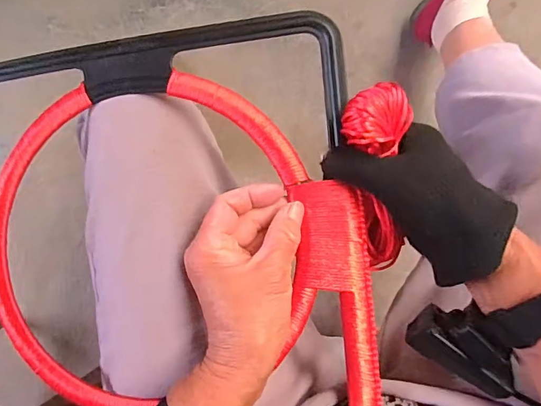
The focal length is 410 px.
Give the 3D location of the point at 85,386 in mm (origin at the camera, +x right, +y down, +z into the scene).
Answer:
(-151, 151, 304)

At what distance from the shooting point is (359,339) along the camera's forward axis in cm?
31.4

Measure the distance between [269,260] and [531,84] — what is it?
0.431 metres

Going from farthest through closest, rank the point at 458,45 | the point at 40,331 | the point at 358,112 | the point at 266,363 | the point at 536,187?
the point at 40,331, the point at 458,45, the point at 536,187, the point at 358,112, the point at 266,363

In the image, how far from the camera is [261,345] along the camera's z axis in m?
0.255

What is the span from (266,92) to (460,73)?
1.196 feet

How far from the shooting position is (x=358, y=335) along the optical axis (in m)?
0.315

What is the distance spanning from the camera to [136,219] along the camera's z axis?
0.297m

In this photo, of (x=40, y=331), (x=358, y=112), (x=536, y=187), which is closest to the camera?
(x=358, y=112)

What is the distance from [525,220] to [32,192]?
842mm

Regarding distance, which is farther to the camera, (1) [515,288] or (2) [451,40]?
(2) [451,40]

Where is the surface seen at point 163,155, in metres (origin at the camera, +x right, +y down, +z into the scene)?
(-0.084, -0.036, 0.307)

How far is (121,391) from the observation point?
12.19 inches

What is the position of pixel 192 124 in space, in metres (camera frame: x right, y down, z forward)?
(-0.067, -0.065, 0.336)

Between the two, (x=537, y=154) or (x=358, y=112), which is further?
(x=537, y=154)

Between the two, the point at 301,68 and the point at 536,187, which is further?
the point at 301,68

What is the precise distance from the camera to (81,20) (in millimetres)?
849

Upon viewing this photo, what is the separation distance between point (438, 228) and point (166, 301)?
7.68 inches

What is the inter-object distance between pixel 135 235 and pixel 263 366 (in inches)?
5.25

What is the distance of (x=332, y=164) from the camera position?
30.7cm

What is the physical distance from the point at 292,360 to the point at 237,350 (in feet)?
0.424

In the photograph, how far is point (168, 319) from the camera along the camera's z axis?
29.9 cm

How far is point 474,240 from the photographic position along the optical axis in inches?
10.91
